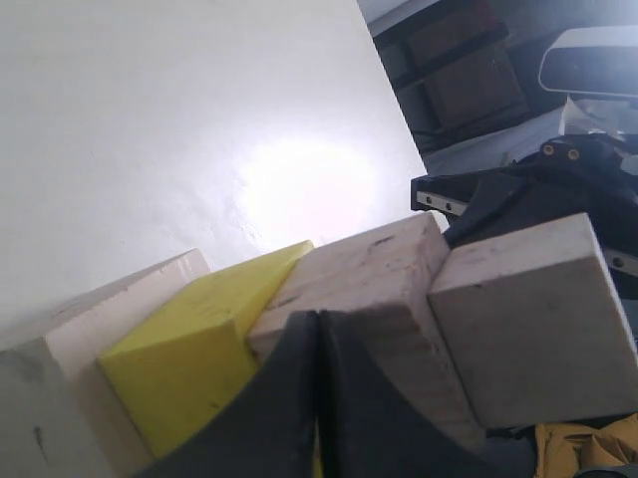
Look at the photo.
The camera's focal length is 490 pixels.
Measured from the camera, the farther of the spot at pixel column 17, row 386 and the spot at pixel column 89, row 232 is the spot at pixel column 89, row 232.
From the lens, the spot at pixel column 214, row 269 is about 34.6 centimeters away.
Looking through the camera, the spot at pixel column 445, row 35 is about 334.5 centimeters away.
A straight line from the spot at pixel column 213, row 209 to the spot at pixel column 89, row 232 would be 10.7 centimeters long.
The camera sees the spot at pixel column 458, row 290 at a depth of 12.5 centimeters.
